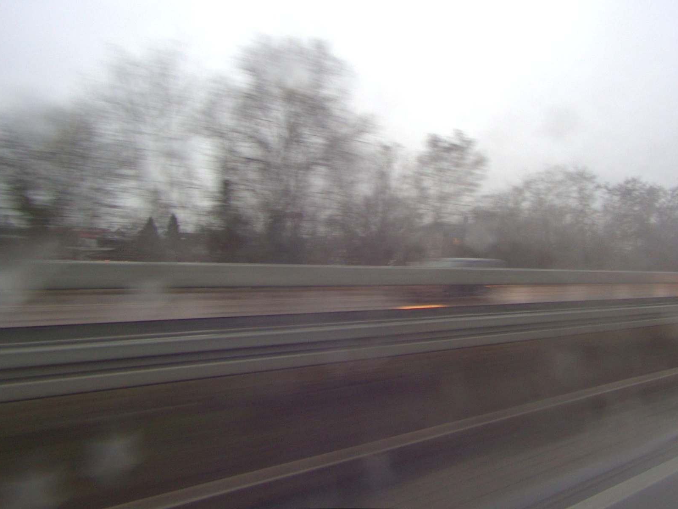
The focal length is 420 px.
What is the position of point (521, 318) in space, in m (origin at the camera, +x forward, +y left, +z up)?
(4.92, -2.18, -0.73)

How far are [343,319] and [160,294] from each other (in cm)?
190

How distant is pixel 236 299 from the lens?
3.54 metres

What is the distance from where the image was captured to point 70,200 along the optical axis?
22238mm

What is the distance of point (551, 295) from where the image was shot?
582 centimetres

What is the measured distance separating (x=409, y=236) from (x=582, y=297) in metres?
19.5

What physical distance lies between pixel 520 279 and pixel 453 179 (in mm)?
23712

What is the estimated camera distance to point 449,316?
4.93 metres

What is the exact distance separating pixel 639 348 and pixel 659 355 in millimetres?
546

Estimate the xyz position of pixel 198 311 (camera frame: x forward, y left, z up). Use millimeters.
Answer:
(3612, 1204, -473)

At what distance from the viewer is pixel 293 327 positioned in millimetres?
4013

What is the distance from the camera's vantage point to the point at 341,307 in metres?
4.52

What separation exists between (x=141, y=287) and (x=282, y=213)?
20.2 metres

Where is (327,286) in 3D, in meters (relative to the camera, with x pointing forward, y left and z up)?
(3.78, 0.10, -0.28)

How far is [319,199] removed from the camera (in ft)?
84.8

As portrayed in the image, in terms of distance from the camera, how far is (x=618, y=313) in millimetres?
6040

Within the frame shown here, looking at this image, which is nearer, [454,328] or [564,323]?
[454,328]

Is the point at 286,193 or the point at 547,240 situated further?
the point at 547,240

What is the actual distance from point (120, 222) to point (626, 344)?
20.8 metres

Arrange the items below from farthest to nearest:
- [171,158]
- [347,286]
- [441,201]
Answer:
[441,201] → [171,158] → [347,286]

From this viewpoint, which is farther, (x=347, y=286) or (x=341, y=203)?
(x=341, y=203)

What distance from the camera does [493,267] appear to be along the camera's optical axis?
521 cm

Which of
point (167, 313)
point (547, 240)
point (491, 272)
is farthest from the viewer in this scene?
point (547, 240)
